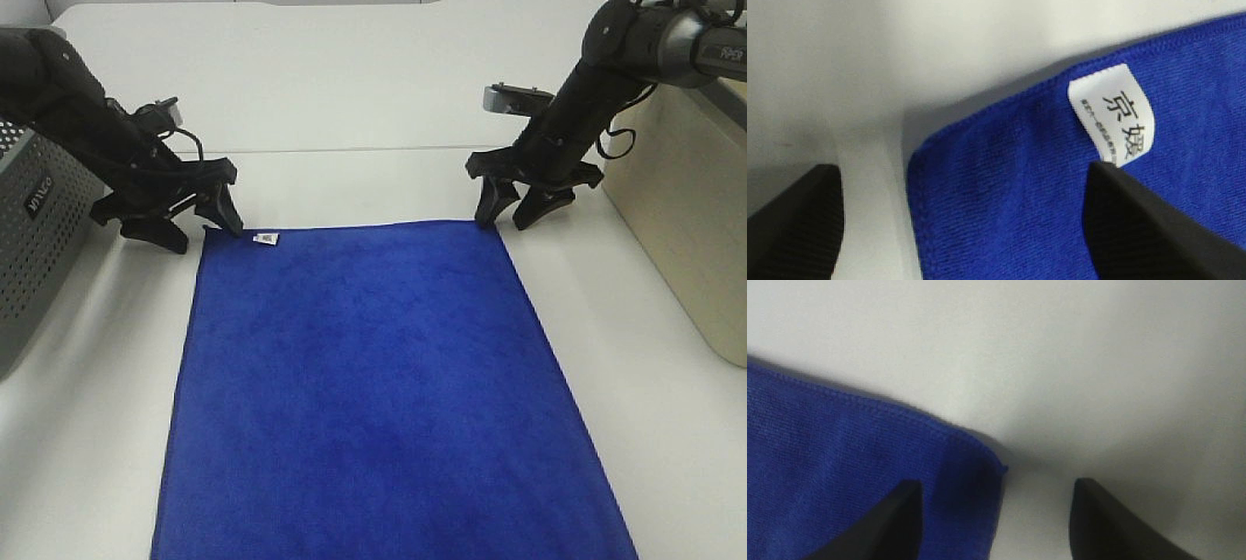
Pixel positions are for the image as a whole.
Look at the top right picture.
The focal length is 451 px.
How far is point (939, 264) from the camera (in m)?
0.140
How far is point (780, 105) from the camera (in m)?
0.117
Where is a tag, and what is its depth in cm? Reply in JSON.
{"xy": [1114, 113], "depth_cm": 15.1}
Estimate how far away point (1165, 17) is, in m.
0.167
